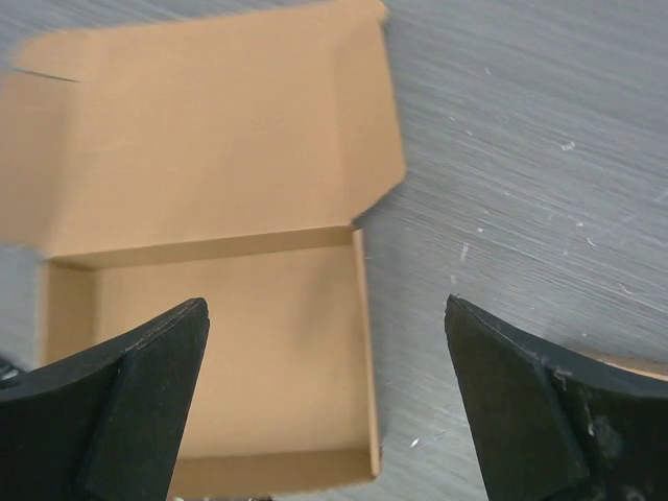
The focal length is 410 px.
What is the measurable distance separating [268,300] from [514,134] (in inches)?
10.75

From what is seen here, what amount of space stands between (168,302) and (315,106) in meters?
0.222

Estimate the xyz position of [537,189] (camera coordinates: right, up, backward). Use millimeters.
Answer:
(189, 60, -368)

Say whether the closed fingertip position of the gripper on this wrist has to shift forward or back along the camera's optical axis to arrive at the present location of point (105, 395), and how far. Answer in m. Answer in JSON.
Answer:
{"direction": "back", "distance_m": 0.067}

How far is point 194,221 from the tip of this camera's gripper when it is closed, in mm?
213

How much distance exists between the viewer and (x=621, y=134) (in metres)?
0.368

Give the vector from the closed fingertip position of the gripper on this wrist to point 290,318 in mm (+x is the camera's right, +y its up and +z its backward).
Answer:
(-32, -40, -223)

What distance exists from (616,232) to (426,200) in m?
0.168

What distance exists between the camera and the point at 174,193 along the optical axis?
0.334 m

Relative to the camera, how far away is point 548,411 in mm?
79

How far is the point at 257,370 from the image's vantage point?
36.9cm

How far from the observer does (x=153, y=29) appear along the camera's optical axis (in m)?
0.392

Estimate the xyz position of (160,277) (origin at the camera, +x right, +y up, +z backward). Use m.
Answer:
(-0.160, -0.021, -0.388)

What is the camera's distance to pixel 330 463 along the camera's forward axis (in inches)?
12.94

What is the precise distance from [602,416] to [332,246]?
317 mm

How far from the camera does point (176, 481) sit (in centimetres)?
33.2

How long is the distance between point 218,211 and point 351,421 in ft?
0.693

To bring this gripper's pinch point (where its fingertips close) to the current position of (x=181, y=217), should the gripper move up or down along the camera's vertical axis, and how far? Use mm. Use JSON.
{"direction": "up", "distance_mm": 48}

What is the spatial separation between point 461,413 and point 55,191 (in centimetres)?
40.0

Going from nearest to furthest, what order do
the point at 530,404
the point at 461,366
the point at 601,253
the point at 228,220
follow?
1. the point at 530,404
2. the point at 461,366
3. the point at 228,220
4. the point at 601,253

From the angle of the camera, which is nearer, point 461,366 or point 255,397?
point 461,366

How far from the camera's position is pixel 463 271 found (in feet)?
1.196

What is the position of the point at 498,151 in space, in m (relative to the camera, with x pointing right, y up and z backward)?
(0.157, 0.095, -0.376)

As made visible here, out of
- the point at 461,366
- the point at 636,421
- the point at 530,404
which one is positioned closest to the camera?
the point at 636,421

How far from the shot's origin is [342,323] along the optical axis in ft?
1.206

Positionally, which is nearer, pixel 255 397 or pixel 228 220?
pixel 228 220
